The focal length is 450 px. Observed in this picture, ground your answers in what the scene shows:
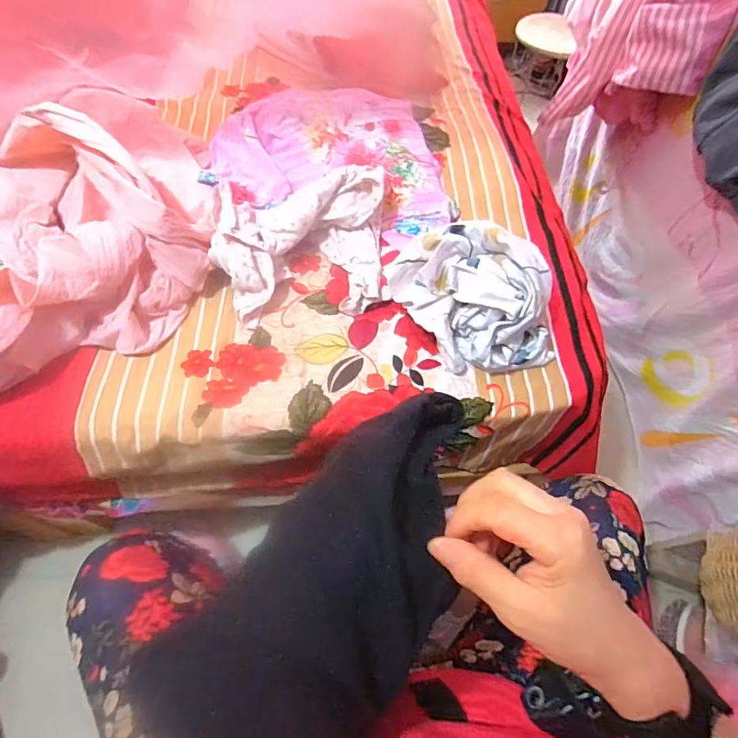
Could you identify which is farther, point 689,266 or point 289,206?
point 689,266

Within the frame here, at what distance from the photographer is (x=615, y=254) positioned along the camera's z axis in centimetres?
103.7

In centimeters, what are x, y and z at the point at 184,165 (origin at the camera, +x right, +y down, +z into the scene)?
(-28.0, -31.3, 69.5)

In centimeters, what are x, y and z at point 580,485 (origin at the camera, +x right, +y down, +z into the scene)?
(27.1, 14.8, 55.9)

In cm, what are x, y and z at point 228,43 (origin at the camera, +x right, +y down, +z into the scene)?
(-28.0, -65.6, 90.5)

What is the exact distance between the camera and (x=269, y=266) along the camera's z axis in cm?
60.6

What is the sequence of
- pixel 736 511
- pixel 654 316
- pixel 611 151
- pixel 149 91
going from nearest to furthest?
pixel 736 511
pixel 149 91
pixel 654 316
pixel 611 151

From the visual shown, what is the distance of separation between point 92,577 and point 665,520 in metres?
0.96

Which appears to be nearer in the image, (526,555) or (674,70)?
(526,555)

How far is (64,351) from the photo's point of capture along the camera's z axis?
1.902ft

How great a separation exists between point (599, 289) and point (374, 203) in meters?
0.74

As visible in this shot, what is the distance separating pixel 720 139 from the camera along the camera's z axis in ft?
2.15

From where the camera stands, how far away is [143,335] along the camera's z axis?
0.59 metres

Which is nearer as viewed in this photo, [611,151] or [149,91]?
[149,91]

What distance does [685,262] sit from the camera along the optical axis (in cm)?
81.8

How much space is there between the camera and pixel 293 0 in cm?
89.5

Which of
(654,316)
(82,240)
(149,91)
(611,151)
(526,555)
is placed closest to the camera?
(526,555)

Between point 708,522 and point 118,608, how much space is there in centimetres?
90.2

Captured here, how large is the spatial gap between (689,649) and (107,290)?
3.514 feet

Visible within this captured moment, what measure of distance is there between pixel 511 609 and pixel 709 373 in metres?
0.76

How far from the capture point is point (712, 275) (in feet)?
2.48

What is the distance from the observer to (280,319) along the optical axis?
2.030 ft

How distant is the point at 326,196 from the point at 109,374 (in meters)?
0.37
